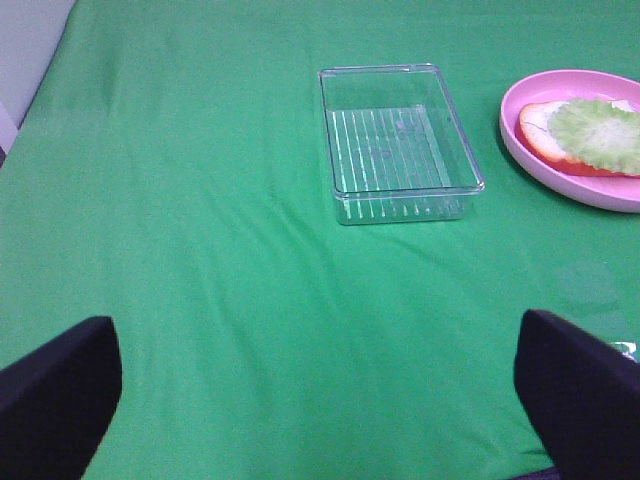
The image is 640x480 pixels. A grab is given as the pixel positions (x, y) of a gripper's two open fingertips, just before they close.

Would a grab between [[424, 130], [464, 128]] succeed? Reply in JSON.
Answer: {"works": true}

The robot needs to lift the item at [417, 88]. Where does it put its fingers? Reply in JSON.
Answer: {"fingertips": [[424, 142], [472, 138]]}

